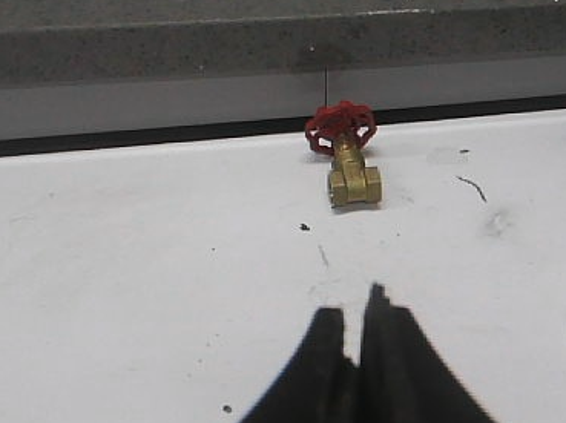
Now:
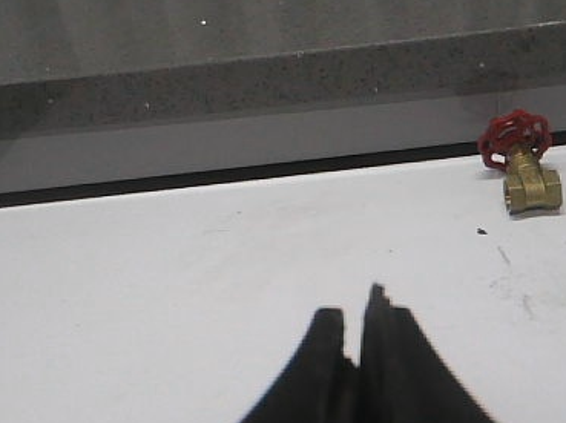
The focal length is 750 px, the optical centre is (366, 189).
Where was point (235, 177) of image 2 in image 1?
[47, 147]
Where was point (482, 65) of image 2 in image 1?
[311, 48]
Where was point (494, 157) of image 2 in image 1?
[320, 141]
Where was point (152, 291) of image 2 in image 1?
out of view
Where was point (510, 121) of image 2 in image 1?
[336, 112]
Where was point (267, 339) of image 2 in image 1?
[81, 357]
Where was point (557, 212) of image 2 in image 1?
[376, 206]
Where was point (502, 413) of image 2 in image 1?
out of view
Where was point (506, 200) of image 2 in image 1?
[330, 192]
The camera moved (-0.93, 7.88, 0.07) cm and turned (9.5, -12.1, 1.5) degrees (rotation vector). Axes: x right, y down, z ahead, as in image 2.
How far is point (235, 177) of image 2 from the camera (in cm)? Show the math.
Match in image 1: (47, 147)
Lens distortion: small
With the camera's turn undone = (47, 147) rotated by (-9.5, 12.1, -1.5) degrees = (221, 277)
Disparity in y = 277 - 177 = 100 px
Pixels from centre = 277 - 189 = 88 px
Depth = (focal length × move down - pixels from centre × move ahead) / disparity = (750 × 7.88 - 88 × 0.07) / 100 = (5910 - 6.16) / 100 = 5903.84 / 100 = 59.0 cm
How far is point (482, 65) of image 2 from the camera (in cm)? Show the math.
Match in image 1: (311, 48)
Lens distortion: small
With the camera's turn undone = (311, 48) rotated by (-9.5, 12.1, -1.5) degrees = (468, 173)
Disparity in y = 173 - 65 = 108 px
Pixels from centre = 173 - 189 = -16 px
Depth = (focal length × move down - pixels from centre × move ahead) / disparity = (750 × 7.88 - (-16) × 0.07) / 108 = (5910 - (-1.12)) / 108 = 5911.12 / 108 = 54.7 cm
